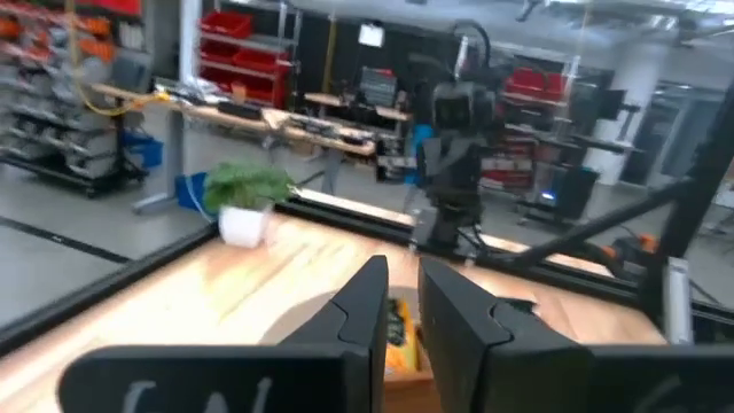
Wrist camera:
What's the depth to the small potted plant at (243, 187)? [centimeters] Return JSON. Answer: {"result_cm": 54.3}
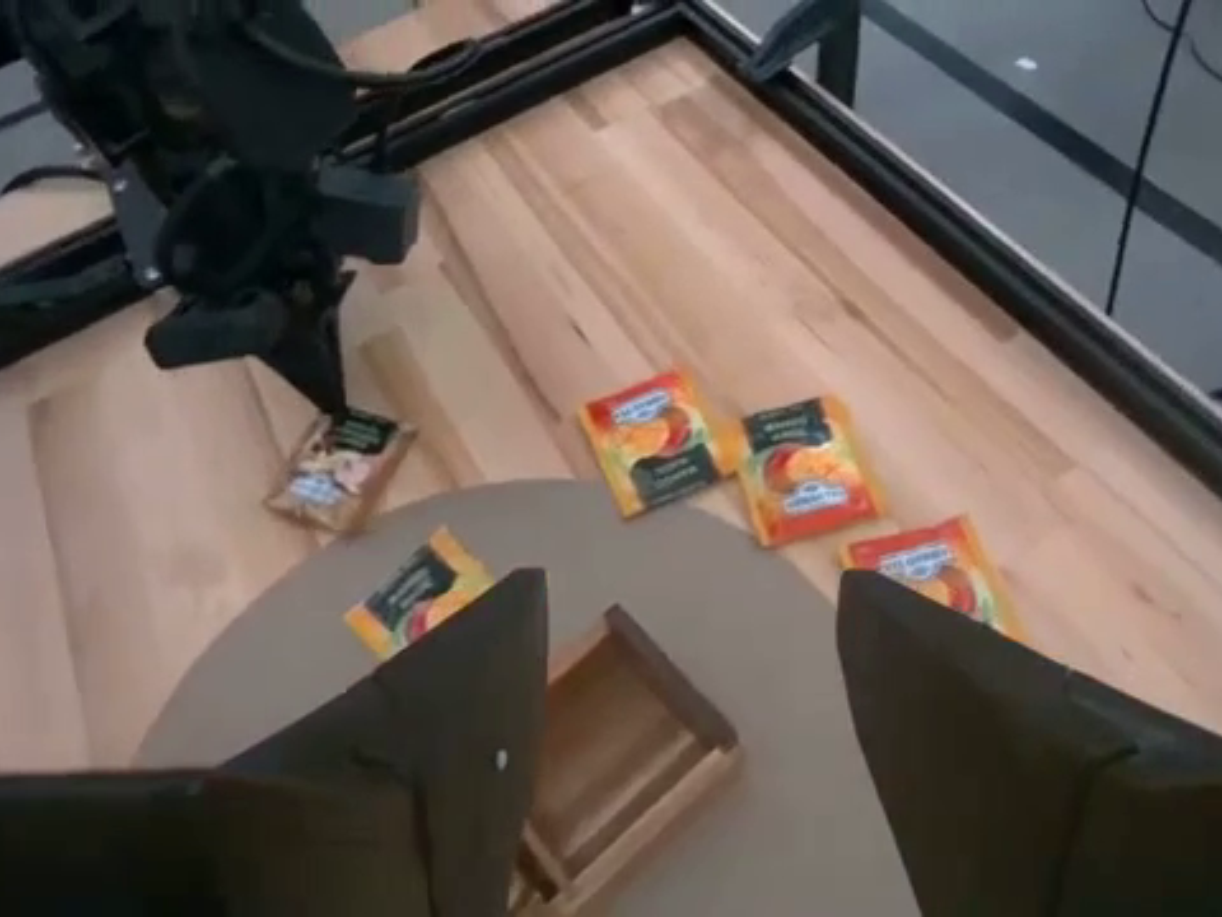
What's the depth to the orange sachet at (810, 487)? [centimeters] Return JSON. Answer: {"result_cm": 41.4}
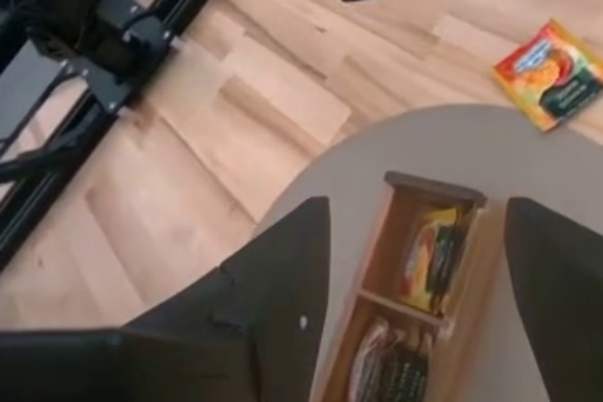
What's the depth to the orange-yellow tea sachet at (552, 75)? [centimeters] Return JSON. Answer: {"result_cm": 40.3}
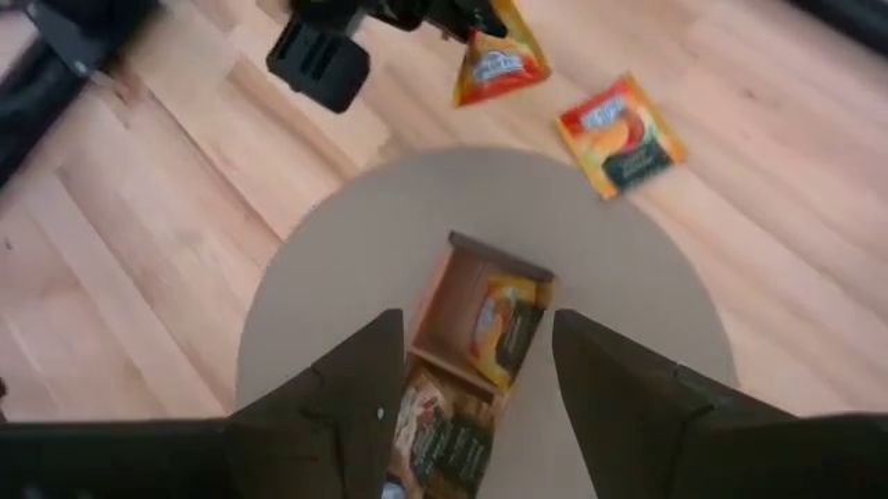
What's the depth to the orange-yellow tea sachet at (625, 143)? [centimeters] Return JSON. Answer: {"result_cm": 32.4}
